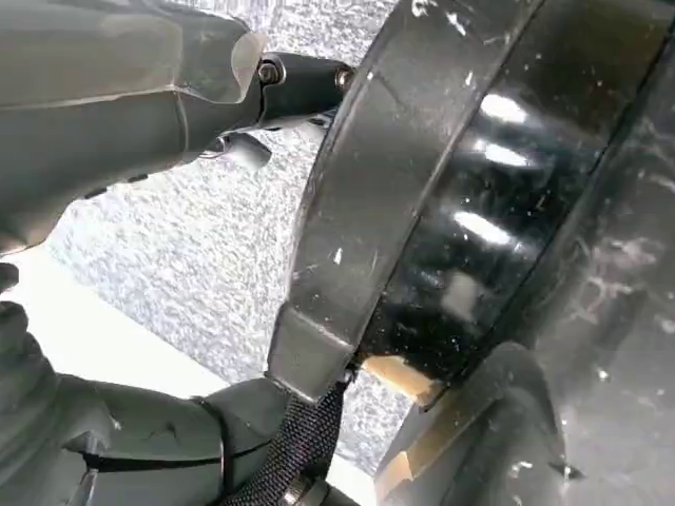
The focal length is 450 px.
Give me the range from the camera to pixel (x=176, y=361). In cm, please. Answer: Maybe 186 centimeters.
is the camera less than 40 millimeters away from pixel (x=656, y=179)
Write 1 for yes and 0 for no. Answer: 0
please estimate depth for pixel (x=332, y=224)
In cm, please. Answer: 9 centimeters.
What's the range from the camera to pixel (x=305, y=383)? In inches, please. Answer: Maybe 4 inches.
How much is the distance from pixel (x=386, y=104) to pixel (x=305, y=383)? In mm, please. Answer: That's roughly 61 millimeters.
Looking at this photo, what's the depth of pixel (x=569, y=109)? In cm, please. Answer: Roughly 8 centimeters from the viewpoint.
